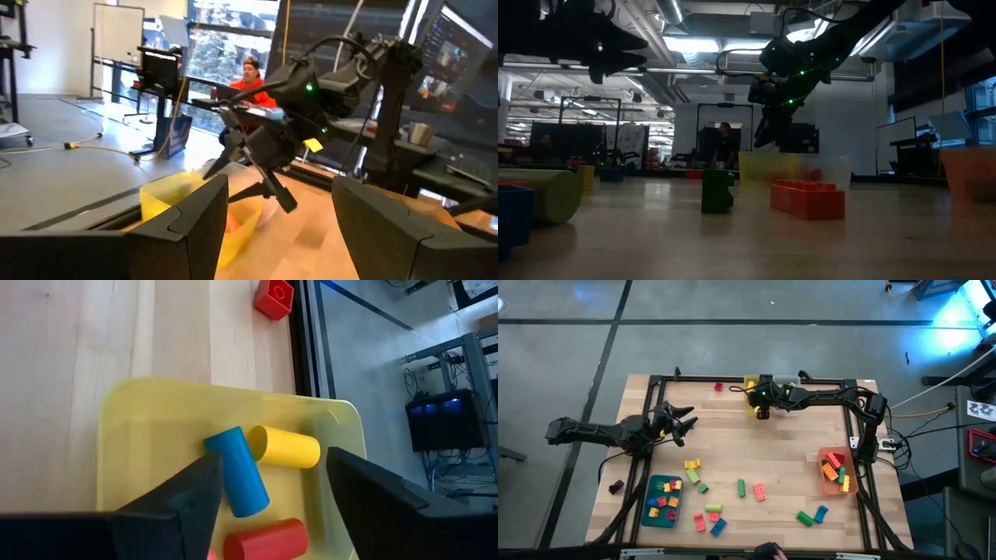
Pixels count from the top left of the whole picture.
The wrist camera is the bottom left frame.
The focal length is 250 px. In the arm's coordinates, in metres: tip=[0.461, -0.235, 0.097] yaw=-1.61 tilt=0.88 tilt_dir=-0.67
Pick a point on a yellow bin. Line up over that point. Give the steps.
Yellow bin: pixel (140, 435)
Going straight down, the gripper lands at: (187, 477)
Gap right in the image ≈ -0.036 m
Gap up in the image ≈ 0.026 m
Image right, in the arm's axes = (cos(yaw), sin(yaw)) = (cos(-1.61), sin(-1.61)) = (-0.039, -0.999)
Image up, in the arm's axes = (-sin(yaw), cos(yaw)) = (0.999, -0.039)
Move = gap right × image right + gap up × image up = -0.036 × (-0.039, -0.999) + 0.026 × (0.999, -0.039) = (0.027, 0.035) m
Target = tip + move = (0.461, -0.235) + (0.027, 0.035) = (0.488, -0.200) m
Distance to move = √(0.027² + 0.035²) = 0.044 m
Lined up already (within 0.02 m)? 0.044 ≥ 0.02, so no
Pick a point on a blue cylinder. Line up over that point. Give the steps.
Blue cylinder: pixel (237, 470)
Going straight down, the gripper lands at: (187, 477)
Gap right in the image ≈ 0.026 m
Gap up in the image ≈ 0.005 m
Image right, in the arm's axes = (cos(yaw), sin(yaw)) = (cos(-1.61), sin(-1.61)) = (-0.039, -0.999)
Image up, in the arm's axes = (-sin(yaw), cos(yaw)) = (0.999, -0.039)
Move = gap right × image right + gap up × image up = 0.026 × (-0.039, -0.999) + 0.005 × (0.999, -0.039) = (0.004, -0.026) m
Target = tip + move = (0.461, -0.235) + (0.004, -0.026) = (0.465, -0.261) m
Distance to move = √(0.004² + (-0.026)²) = 0.026 m
Lined up already (within 0.02 m)? 0.026 ≥ 0.02, so no
